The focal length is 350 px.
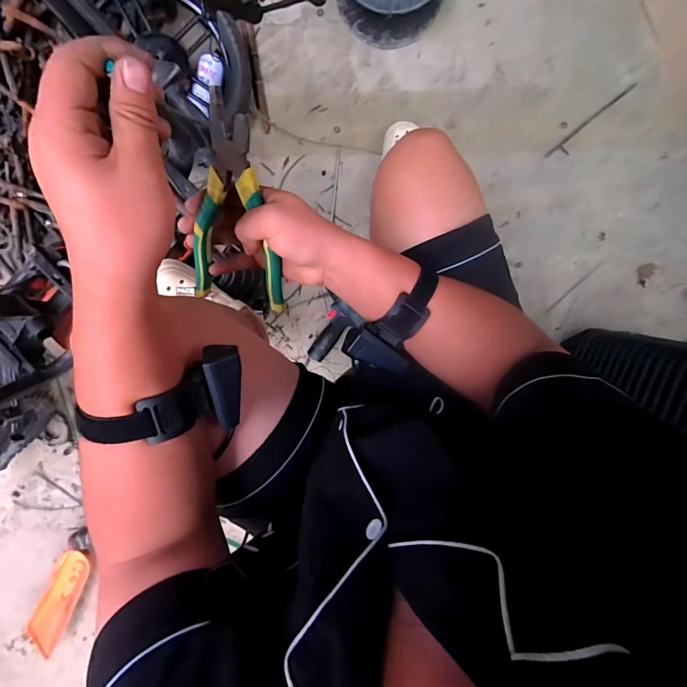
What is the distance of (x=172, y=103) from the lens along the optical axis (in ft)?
1.475

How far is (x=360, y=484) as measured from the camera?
310mm

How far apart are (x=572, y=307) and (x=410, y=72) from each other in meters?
0.830

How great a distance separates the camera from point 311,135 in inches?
37.89

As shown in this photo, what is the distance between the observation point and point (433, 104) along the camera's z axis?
3.043 feet

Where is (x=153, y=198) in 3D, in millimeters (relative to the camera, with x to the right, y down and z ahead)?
(-115, -87, 213)

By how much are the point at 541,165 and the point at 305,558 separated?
1.108 m

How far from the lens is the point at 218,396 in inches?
11.69

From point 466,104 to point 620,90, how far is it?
0.427m

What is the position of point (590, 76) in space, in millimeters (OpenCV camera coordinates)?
(646, -698, 922)

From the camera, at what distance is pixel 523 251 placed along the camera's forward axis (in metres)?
1.048

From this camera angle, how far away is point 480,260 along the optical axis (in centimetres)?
44.9

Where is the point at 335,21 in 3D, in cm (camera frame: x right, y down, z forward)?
(-2.0, -83.9, 92.0)

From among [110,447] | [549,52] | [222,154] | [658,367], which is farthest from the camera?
[549,52]

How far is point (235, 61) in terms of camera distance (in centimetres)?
86.3

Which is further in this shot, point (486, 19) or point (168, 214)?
point (486, 19)

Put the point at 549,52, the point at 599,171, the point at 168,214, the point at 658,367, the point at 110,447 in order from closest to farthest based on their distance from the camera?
the point at 168,214 → the point at 110,447 → the point at 658,367 → the point at 549,52 → the point at 599,171

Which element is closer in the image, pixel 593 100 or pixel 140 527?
pixel 140 527

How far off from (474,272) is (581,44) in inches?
36.04

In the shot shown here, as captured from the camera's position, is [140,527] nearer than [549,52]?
Yes

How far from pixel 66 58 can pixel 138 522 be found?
303 mm

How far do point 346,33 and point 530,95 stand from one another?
0.508m

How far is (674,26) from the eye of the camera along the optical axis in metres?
0.915
